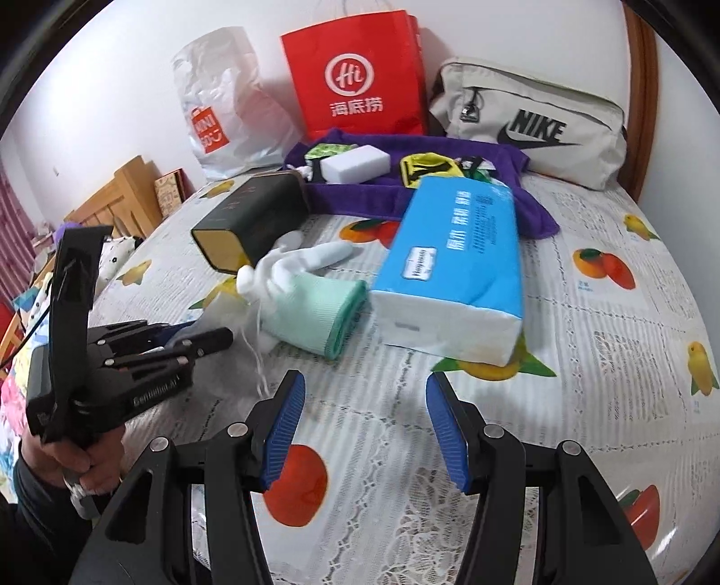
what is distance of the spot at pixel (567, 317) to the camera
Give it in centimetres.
Approximately 18.0 cm
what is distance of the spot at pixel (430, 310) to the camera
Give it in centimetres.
Approximately 14.9 cm
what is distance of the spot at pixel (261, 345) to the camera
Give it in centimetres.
Approximately 19.7 cm
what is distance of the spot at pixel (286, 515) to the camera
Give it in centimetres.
Approximately 12.4 cm
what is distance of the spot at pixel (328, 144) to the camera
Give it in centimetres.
Approximately 39.6 cm
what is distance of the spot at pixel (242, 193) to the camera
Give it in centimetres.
Approximately 26.8 cm
